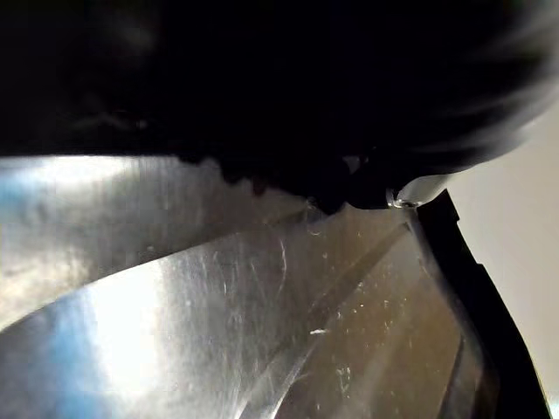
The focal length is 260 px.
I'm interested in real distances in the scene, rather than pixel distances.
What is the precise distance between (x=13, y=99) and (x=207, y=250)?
0.05m

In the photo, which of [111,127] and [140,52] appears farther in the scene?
[111,127]

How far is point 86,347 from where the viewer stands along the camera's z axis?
64 mm

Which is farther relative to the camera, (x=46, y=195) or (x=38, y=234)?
(x=46, y=195)

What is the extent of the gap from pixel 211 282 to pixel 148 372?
25 millimetres

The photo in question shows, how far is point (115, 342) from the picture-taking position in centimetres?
6.5

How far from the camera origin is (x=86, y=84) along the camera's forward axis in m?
0.08

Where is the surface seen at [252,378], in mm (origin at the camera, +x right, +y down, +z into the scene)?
(-12, 56, 93)

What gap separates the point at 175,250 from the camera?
0.282 feet

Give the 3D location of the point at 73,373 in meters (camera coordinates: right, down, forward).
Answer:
(-0.049, 0.036, 0.061)

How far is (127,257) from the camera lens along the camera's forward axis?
0.306 feet

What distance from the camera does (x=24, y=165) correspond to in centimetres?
6.8

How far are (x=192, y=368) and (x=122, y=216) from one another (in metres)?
0.06

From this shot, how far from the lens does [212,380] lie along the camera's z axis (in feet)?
0.27

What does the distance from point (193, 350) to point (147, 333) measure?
0.01 meters

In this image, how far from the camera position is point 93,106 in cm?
8.9

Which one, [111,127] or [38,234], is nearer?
[38,234]

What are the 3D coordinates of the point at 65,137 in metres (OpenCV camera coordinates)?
(-0.073, -0.027, 0.088)

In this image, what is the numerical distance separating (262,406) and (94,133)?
11.1cm

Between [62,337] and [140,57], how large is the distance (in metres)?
0.07

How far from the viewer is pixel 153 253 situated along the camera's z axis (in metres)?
0.09
